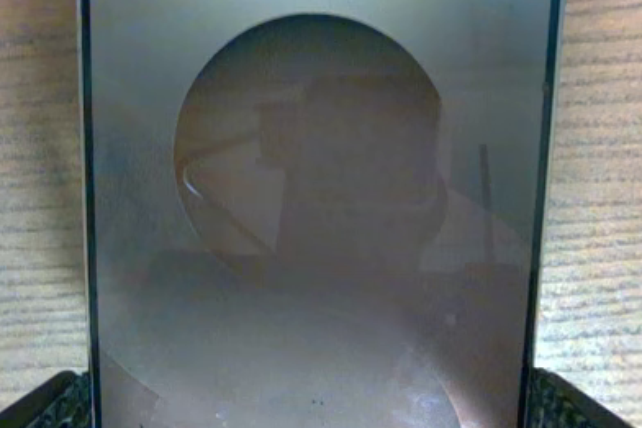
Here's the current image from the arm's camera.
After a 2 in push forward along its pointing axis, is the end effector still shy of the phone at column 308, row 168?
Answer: no
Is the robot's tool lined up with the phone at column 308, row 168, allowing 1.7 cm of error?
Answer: no
